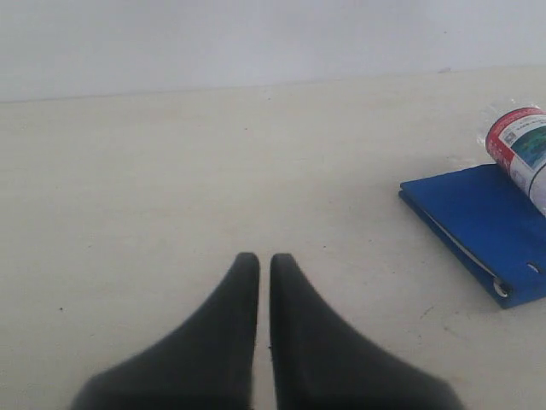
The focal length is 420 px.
### How much is the distance from the spot at (121, 55) to the spot at (68, 130) (centimetres)?
14.7

### Find a binder. Give the pixel, then the depth in centimetres. Write "missing" for anything that's not in the picture.
(477, 223), 37.1cm

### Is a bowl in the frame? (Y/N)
N

